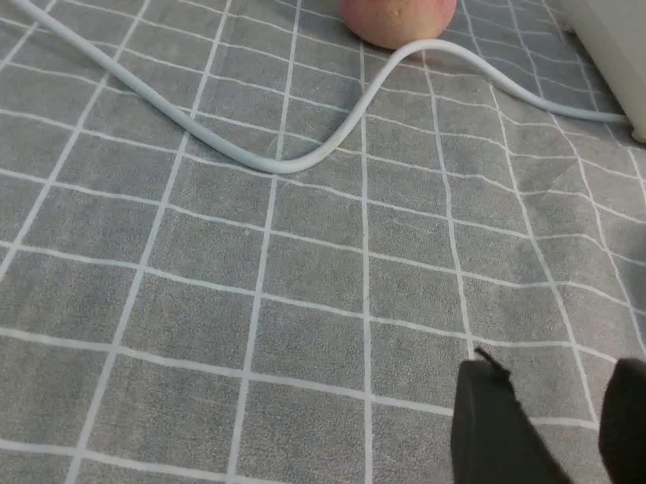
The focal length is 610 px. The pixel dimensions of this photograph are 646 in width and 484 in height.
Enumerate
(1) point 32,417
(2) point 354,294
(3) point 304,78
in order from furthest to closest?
(3) point 304,78
(2) point 354,294
(1) point 32,417

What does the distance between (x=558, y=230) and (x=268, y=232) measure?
0.582 feet

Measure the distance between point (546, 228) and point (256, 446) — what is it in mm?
224

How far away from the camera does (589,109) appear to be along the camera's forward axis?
47.0cm

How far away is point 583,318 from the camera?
0.989 feet

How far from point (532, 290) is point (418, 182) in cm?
8.5

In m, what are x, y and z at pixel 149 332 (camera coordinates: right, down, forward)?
(-0.062, 0.032, 0.216)

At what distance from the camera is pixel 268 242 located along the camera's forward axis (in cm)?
26.7

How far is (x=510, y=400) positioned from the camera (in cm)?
9.9

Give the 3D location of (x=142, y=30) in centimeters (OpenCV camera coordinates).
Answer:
(-10.2, -12.0, 34.6)

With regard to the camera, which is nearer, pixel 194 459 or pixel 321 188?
pixel 194 459

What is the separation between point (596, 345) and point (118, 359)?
0.709 feet

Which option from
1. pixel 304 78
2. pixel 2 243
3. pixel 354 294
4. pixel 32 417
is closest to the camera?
pixel 32 417

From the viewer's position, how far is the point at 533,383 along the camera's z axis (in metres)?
0.267

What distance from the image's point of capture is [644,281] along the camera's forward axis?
340mm

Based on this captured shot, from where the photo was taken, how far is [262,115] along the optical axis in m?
0.330

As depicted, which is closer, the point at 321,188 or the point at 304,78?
the point at 321,188

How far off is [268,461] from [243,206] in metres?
0.120

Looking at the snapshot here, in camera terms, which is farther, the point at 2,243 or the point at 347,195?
the point at 347,195

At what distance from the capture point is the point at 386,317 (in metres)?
0.262

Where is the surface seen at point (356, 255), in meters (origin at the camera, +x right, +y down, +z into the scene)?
(0.016, 0.006, 0.283)

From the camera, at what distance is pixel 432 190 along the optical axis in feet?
1.123

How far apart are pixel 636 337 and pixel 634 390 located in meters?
0.224
